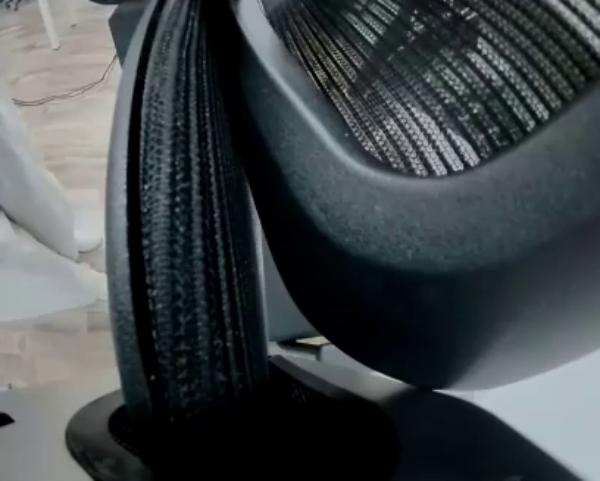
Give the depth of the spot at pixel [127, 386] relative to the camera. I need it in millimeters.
63mm
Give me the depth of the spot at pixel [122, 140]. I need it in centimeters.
7.2cm
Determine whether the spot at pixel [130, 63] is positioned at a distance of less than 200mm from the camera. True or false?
True
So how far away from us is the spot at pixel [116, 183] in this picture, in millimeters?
70mm
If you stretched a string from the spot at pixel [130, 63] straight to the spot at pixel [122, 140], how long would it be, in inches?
1.9in
